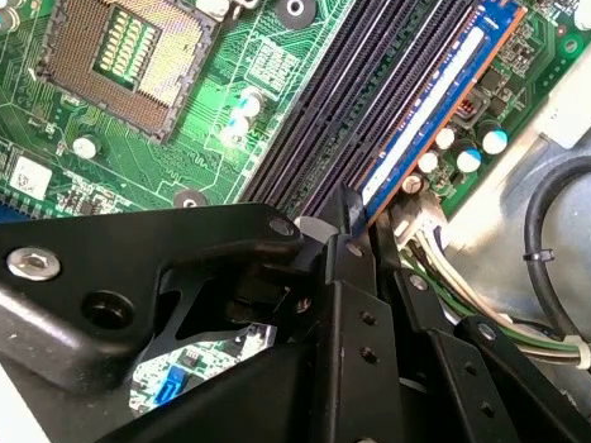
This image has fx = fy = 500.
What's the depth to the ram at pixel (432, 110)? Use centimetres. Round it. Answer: 14 centimetres from the camera.
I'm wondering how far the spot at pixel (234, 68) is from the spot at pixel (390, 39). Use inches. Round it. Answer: Around 2 inches.
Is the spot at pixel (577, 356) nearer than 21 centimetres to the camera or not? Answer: yes
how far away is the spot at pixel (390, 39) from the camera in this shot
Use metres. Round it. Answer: That's 0.15 metres.
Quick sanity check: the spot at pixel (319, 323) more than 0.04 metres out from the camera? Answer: yes
